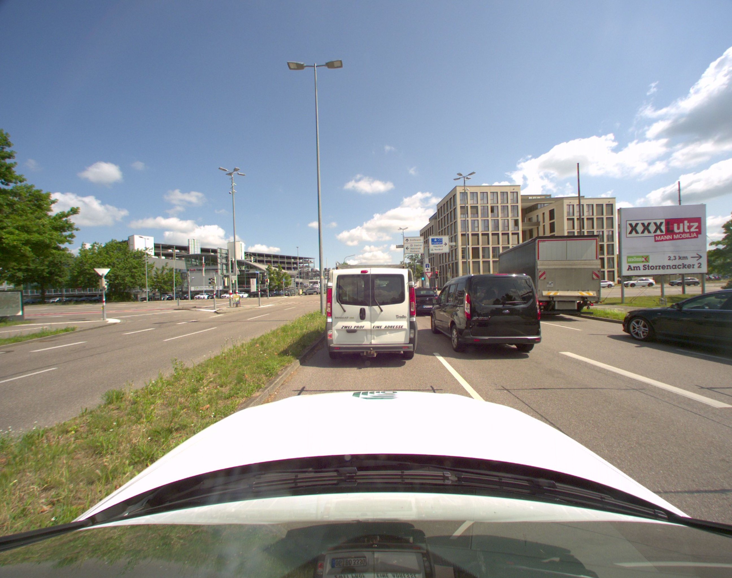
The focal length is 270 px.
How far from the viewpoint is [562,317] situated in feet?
44.2

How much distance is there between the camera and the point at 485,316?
5688mm

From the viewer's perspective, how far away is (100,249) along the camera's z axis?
56.1 m

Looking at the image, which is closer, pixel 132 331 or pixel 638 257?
pixel 132 331

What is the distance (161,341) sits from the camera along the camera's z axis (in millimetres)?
8933

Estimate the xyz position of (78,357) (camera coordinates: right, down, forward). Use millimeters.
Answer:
(-7680, 1807, 7197)

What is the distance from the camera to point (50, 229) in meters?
21.2

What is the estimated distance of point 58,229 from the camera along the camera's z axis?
2182 centimetres

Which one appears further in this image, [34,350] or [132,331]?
[132,331]

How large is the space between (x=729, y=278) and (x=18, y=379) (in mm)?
44558

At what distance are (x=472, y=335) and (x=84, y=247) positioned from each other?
77.7 meters

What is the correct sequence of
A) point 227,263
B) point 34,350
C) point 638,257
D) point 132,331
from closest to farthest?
point 34,350, point 132,331, point 638,257, point 227,263

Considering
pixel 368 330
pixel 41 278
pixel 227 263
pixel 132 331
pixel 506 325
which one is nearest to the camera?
pixel 368 330

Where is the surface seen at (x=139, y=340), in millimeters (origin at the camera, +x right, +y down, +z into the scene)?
(-8083, 1838, 9554)

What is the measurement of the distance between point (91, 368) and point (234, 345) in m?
2.81

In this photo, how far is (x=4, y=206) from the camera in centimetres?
1720

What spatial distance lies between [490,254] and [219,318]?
6789cm

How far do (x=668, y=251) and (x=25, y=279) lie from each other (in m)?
89.6

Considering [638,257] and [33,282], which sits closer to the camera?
[638,257]

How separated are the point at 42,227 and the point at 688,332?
3606 centimetres

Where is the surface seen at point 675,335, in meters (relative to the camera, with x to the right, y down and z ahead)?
(7.39, 1.17, 6.65)

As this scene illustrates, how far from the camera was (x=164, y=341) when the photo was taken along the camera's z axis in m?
8.98

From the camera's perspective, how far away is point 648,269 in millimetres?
17122
